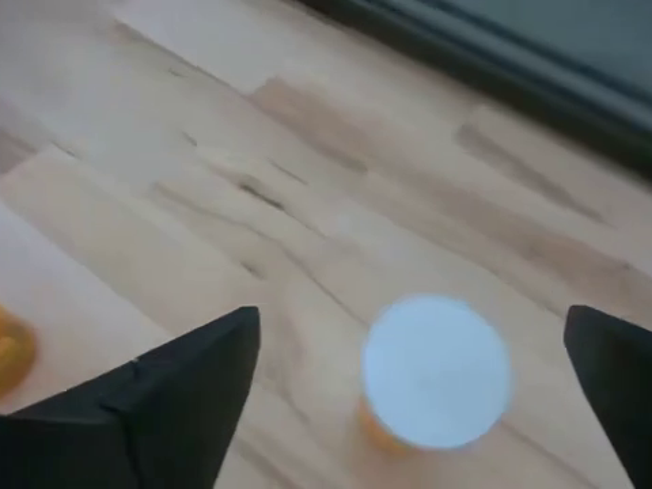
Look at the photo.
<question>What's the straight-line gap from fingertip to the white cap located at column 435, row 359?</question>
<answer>approx 2.5 cm</answer>
